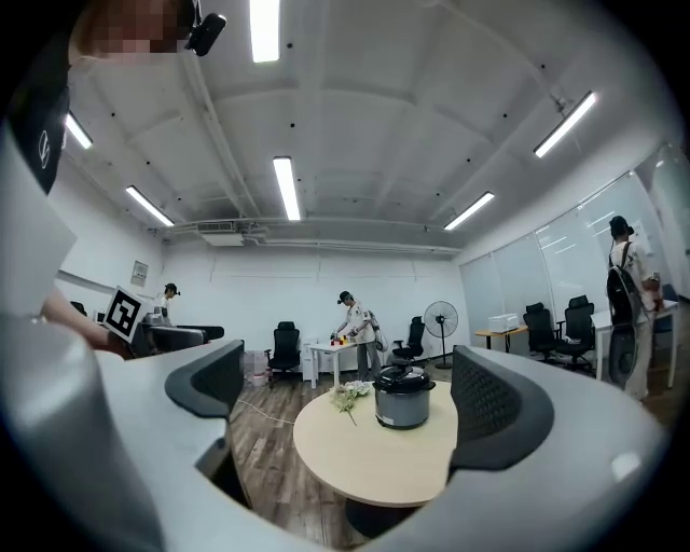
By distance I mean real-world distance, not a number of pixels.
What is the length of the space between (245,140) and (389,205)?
334.0cm

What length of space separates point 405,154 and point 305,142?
166.0 cm

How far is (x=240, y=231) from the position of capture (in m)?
3.19

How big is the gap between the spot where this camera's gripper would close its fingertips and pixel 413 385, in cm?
66.2

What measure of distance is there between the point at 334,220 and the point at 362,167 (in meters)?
1.15

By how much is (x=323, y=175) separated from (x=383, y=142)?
4.121ft

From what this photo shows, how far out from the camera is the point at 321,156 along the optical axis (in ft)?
8.25

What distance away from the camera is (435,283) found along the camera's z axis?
414.7cm

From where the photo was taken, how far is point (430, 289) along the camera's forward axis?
13.355 ft

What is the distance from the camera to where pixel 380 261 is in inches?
161.49

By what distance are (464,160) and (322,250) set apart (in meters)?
3.63

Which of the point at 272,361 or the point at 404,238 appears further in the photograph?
the point at 404,238

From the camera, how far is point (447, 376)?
2385 millimetres

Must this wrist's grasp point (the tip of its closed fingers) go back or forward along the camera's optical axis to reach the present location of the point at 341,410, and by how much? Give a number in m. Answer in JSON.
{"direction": "forward", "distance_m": 0.603}

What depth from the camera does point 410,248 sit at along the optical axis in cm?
369.9

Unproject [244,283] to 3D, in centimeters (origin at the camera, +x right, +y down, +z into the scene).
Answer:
(-232.1, 29.2, 346.0)

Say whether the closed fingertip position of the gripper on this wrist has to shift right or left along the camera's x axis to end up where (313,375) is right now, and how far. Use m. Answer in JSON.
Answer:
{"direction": "left", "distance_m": 0.529}

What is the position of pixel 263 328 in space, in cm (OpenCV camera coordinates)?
(-173.7, 125.5, 322.4)

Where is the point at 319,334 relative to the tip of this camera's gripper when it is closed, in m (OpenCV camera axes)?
(-0.512, 1.335, 3.256)

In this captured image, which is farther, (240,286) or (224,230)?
(240,286)

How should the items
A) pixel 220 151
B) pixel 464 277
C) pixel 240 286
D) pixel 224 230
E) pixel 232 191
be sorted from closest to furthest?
pixel 220 151
pixel 232 191
pixel 224 230
pixel 240 286
pixel 464 277

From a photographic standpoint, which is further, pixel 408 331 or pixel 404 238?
pixel 404 238

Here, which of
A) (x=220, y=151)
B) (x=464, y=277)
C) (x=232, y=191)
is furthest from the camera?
(x=464, y=277)

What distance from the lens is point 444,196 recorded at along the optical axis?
3.23m

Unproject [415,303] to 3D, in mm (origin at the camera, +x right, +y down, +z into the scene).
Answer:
(1823, 837, 3893)

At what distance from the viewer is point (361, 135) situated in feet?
7.02

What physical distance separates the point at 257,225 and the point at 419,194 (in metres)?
3.78
